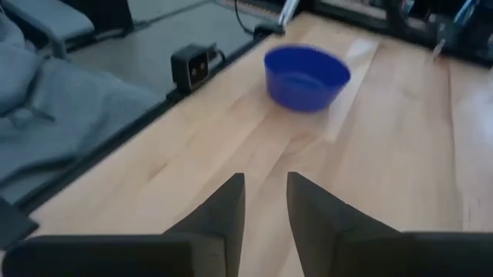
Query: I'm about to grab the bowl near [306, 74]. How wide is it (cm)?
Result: Somewhere near 11.2 centimeters.
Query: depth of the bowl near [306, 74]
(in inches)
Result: The bowl near [306, 74] sits about 15.5 inches away.
